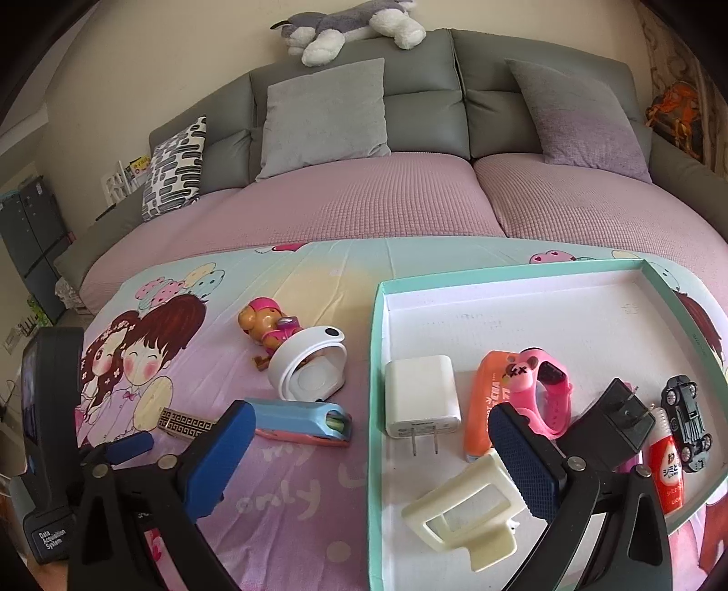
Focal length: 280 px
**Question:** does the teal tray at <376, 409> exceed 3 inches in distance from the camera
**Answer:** Yes

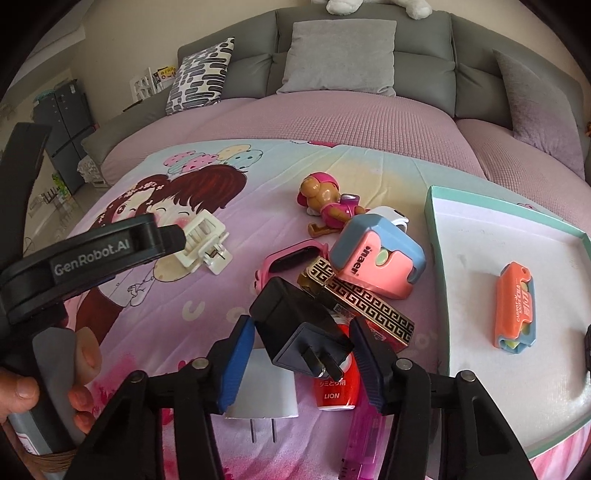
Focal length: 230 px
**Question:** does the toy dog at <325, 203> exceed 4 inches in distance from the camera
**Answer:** Yes

